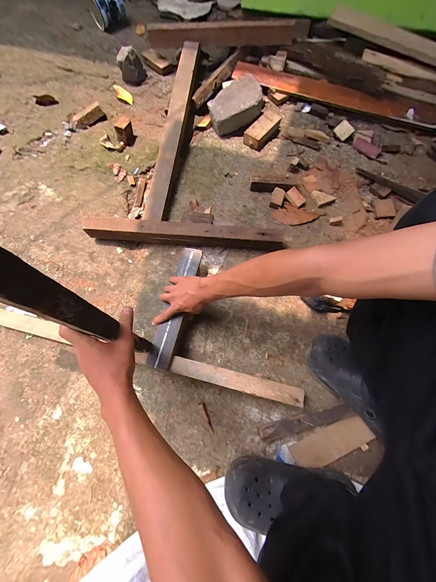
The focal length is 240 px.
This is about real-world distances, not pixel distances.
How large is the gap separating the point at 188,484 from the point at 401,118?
1301mm

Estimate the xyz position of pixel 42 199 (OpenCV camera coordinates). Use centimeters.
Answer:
(-58.0, -30.3, 78.4)

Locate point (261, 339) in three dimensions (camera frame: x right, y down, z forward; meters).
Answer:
(0.116, 0.129, 0.628)

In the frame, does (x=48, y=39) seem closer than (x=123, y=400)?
No

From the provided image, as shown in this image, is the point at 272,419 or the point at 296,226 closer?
the point at 272,419

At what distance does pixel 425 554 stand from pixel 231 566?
0.211 meters

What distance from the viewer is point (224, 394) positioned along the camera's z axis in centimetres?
58.6

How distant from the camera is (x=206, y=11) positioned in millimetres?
1058

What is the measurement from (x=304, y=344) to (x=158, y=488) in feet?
1.599

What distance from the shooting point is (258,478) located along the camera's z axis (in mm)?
454

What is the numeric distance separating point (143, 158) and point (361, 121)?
0.835m

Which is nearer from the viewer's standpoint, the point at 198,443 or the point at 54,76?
the point at 198,443

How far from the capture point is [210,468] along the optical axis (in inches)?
20.97

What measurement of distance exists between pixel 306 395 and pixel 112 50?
1526 millimetres

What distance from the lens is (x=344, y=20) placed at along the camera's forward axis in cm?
85.7

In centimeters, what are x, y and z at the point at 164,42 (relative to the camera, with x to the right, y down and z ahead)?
(-20.9, -96.7, 92.4)

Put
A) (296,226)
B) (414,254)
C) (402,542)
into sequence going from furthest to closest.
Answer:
1. (296,226)
2. (402,542)
3. (414,254)

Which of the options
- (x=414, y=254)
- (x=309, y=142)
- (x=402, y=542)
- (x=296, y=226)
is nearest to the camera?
(x=414, y=254)

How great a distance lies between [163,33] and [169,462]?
1.317m

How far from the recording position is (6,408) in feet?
1.934

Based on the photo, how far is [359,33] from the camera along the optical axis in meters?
0.884

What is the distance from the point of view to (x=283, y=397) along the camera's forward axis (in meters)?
0.526

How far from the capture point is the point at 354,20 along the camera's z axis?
0.844 metres
